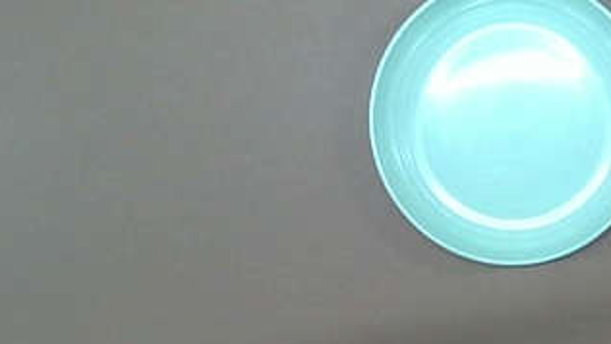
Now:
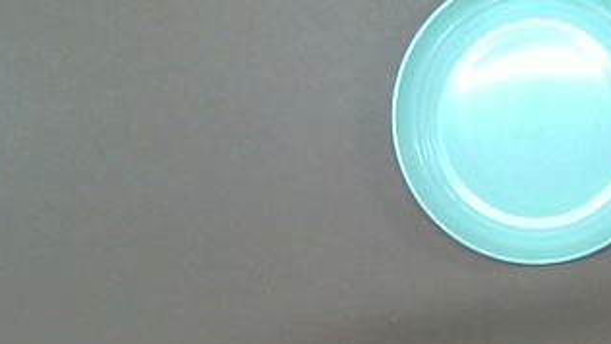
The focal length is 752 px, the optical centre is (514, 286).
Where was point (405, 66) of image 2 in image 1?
[380, 73]
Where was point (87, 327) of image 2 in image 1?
[77, 339]
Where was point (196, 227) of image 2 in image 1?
[181, 237]
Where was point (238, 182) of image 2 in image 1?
[221, 192]
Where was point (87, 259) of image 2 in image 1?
[75, 272]
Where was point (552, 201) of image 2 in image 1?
[530, 203]
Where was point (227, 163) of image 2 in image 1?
[209, 173]
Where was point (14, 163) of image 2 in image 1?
[1, 179]
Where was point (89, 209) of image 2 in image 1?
[76, 222]
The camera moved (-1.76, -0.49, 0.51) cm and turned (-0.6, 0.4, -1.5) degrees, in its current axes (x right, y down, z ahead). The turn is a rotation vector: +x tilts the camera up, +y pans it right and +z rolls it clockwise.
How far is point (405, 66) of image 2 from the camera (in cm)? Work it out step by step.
In image 1: (380, 73)
Lens distortion: small
Without the rotation = (380, 73) rotated by (0.6, -0.4, 1.5) degrees = (380, 61)
Disparity in x = 380 - 405 = -25 px
Pixels from centre = 380 - 514 = -134 px
Depth = (focal length · move right - pixels from centre · move ahead) / disparity = (752 · (-1.76) - (-134) · 0.51) / (-25) = (-1323.52 - (-68.34)) / (-25) = -1255.18 / (-25) = 50.2 cm
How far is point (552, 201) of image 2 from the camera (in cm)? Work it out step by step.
In image 1: (530, 203)
Lens distortion: small
Without the rotation = (530, 203) rotated by (0.6, -0.4, 1.5) degrees = (527, 195)
Disparity in x = 527 - 552 = -25 px
Pixels from centre = 527 - 514 = 13 px
Depth = (focal length · move right - pixels from centre · move ahead) / disparity = (752 · (-1.76) - 13 · 0.51) / (-25) = (-1323.52 - 6.63) / (-25) = -1330.15 / (-25) = 53.2 cm
